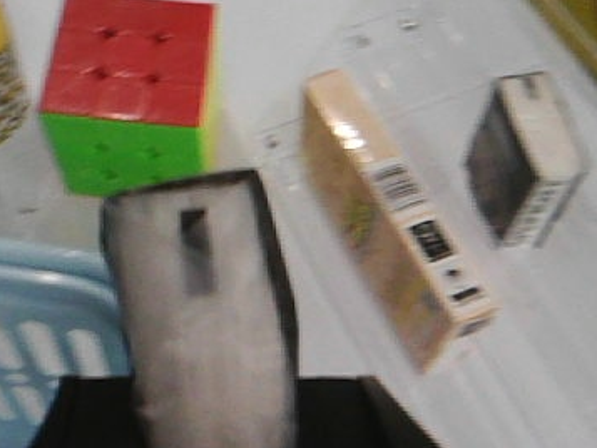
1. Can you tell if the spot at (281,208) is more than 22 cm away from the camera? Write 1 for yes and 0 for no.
1
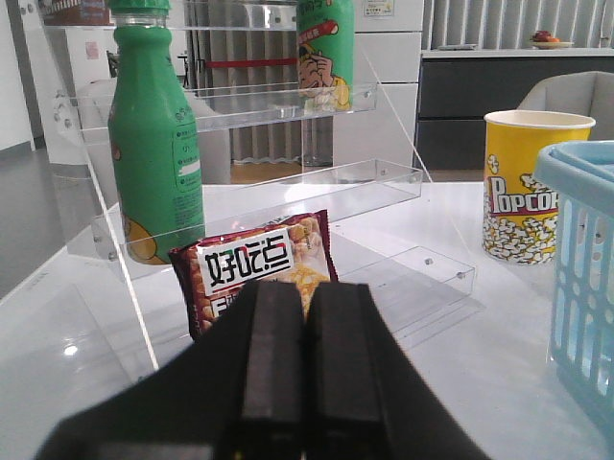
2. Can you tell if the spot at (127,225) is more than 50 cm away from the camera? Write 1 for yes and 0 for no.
0
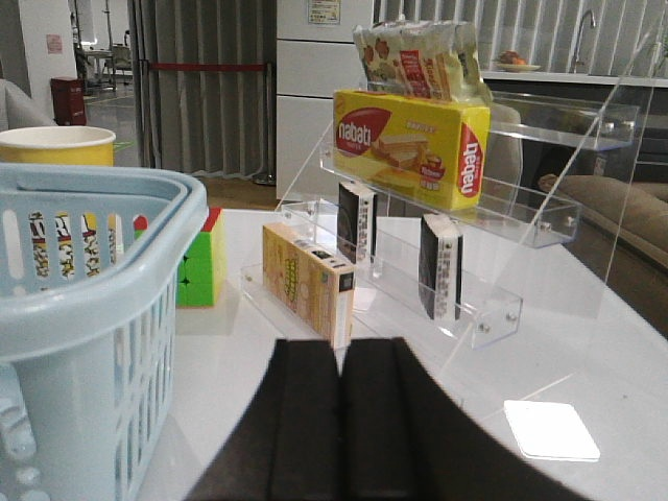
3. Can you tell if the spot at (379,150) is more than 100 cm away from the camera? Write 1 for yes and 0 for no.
0
